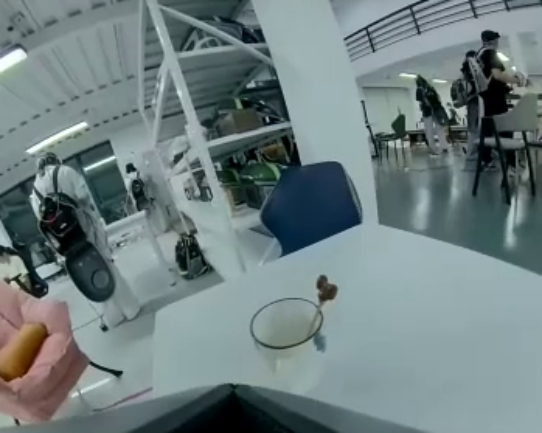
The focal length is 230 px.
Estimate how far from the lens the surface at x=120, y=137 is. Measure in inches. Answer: The camera is 170 in from the surface at x=120, y=137.
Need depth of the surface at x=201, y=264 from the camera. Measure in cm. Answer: It's roughly 224 cm from the lens.
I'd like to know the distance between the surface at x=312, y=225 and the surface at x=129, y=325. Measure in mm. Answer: Just about 1750 mm.
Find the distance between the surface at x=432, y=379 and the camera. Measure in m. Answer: It's roughly 0.20 m from the lens.
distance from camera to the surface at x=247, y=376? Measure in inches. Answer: It's about 10 in away.
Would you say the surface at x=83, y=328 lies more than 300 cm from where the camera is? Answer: no
